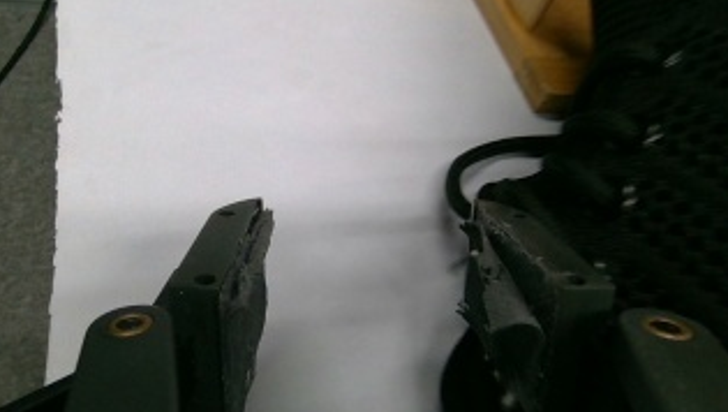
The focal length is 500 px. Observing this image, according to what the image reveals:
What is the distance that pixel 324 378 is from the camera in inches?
4.73

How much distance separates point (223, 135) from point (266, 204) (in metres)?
0.028

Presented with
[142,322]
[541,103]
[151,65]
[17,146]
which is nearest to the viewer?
[142,322]

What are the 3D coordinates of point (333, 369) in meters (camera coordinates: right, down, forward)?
(-0.008, 0.040, 0.122)

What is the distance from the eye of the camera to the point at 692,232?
0.099 m

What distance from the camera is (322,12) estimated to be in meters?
0.196

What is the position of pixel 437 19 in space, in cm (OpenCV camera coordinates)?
(3.0, -7.7, 21.3)

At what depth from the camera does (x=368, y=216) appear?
0.150m

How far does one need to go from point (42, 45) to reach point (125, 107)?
1.087m

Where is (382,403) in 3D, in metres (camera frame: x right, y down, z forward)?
(0.004, 0.048, 0.120)

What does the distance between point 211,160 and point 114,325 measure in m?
0.086

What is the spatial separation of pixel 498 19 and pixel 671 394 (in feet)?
0.606

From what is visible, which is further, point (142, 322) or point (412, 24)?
point (412, 24)

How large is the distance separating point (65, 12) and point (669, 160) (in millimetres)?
181

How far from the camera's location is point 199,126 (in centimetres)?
15.1

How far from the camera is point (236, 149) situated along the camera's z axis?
0.150m

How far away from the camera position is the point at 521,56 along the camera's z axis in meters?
0.201

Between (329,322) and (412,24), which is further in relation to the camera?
(412,24)

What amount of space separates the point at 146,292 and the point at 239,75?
0.081 meters

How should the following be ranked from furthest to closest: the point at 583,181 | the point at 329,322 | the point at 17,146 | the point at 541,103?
the point at 17,146
the point at 541,103
the point at 329,322
the point at 583,181

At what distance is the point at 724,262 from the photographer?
0.096 meters

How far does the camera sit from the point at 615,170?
0.109 m

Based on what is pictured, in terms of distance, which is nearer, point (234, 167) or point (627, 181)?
point (627, 181)
